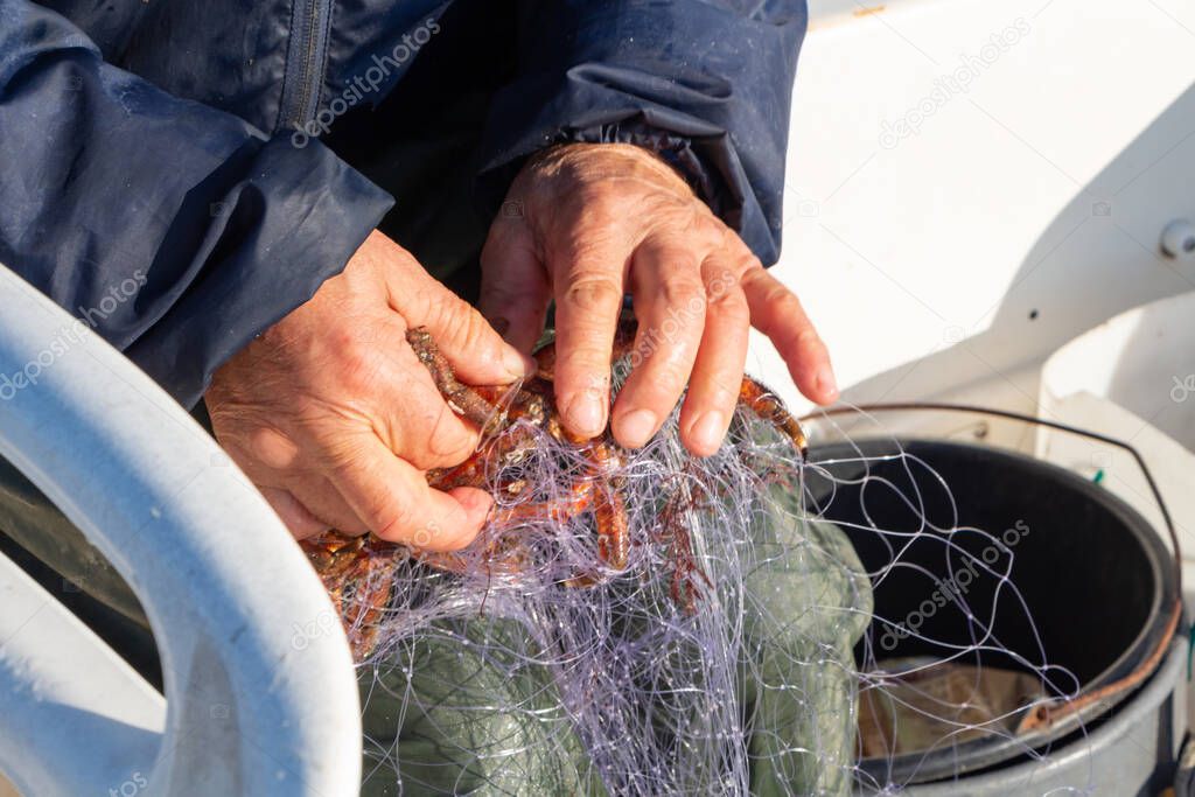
The black plastic bucket seen at column 1050, row 570 appears at a camera distance of 94 cm.
